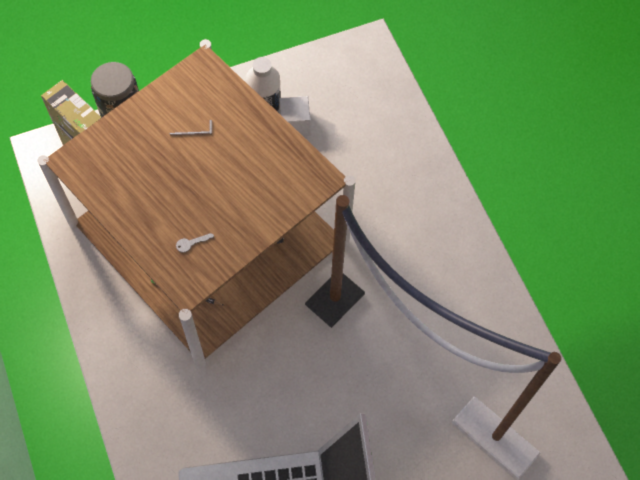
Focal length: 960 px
The key at (189,243) appears at a camera distance of 1.30 m.
Taking depth into account, the key at (189,243) and the cube at (296,113) are 0.38 m apart.
The camera is separated from pixel (574,360) by 2.32 m.
Seen from the camera, the cube at (296,113) lies at a depth of 1.58 m.
